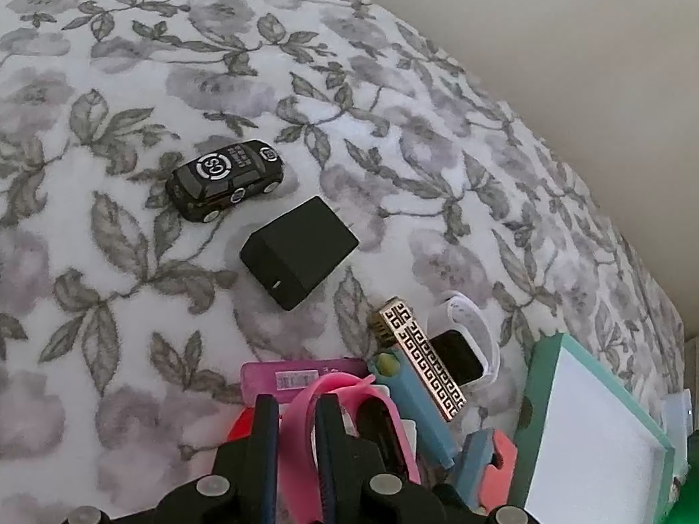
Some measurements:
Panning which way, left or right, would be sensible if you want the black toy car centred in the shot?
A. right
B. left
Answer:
B
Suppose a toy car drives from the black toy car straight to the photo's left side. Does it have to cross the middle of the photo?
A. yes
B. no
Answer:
B
